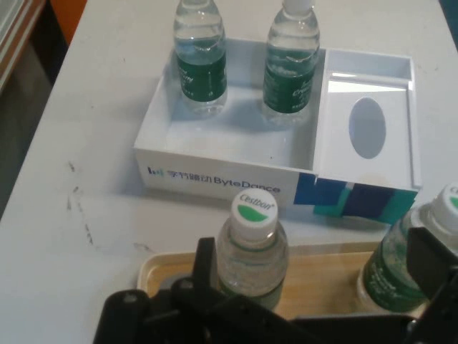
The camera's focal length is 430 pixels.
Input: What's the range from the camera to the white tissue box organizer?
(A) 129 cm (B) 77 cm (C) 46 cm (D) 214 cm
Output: C
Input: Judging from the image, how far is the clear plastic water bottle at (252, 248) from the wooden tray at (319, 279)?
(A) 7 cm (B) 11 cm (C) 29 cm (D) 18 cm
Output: D
